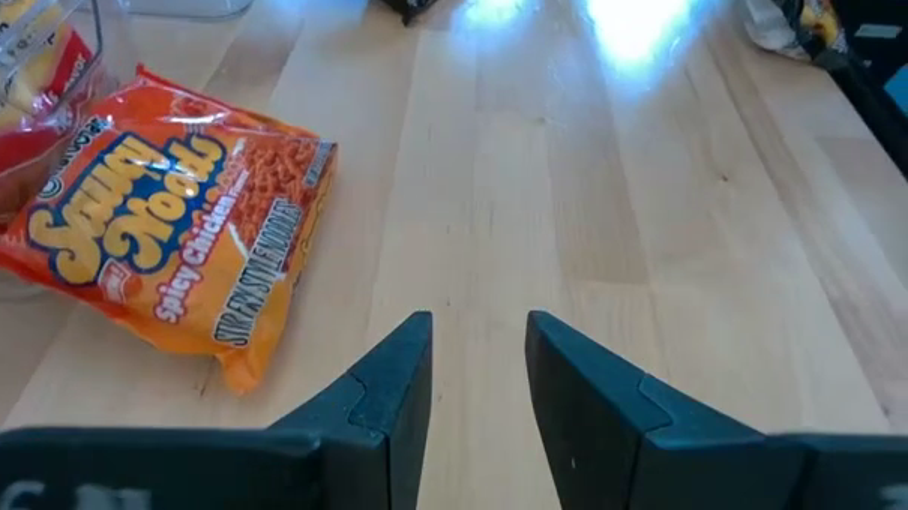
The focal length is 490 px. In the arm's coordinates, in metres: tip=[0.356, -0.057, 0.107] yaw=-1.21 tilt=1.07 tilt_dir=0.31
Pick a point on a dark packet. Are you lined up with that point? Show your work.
Dark packet: pixel (408, 0)
Where the gripper would land if lowered vertically: (436, 479)
Offset right in the picture ≈ -0.023 m
Offset up in the picture ≈ 0.344 m
Picture right, in the arm's axes = (cos(yaw), sin(yaw)) = (cos(-1.21), sin(-1.21)) = (0.353, -0.936)
Picture up, in the arm's axes = (-sin(yaw), cos(yaw)) = (0.936, 0.353)
Move = offset right × picture right + offset up × picture up = -0.023 × (0.353, -0.936) + 0.344 × (0.936, 0.353) = (0.314, 0.143) m
New position = tip + move = (0.356, -0.057) + (0.314, 0.143) = (0.670, 0.086) m
Length of the move = √(0.314² + 0.143²) = 0.345 m
Lined up (within 0.02 m)? 0.345 ≥ 0.02, so no
